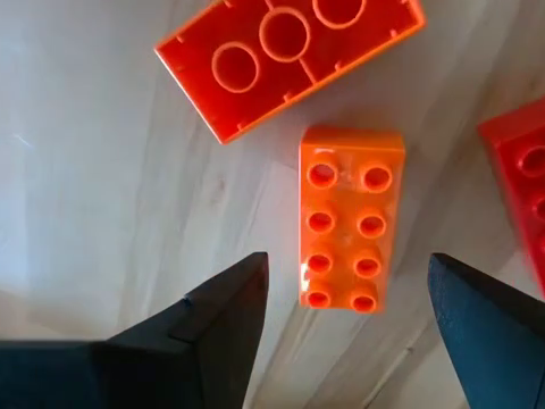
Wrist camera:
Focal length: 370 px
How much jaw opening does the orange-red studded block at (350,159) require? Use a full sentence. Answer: In reality, the orange-red studded block at (350,159) is 31 mm wide.
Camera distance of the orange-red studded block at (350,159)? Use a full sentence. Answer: From the viewpoint of this photo, the orange-red studded block at (350,159) is 111 mm away.
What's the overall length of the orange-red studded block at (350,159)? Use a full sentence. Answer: The length of the orange-red studded block at (350,159) is about 63 mm.
